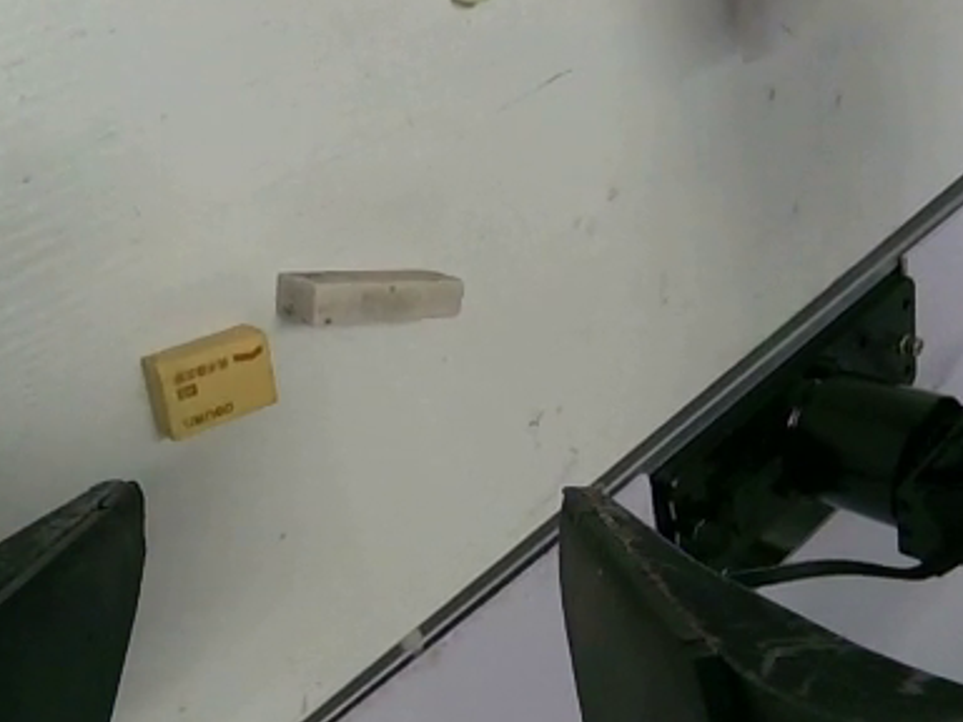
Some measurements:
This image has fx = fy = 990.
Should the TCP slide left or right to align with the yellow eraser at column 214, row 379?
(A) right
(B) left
(B)
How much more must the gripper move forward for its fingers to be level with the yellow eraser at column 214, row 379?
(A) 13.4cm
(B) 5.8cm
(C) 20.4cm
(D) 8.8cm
(D)
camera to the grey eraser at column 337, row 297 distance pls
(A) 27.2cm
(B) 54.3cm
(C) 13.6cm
(A)
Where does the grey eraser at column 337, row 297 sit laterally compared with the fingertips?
0.8cm to the left.
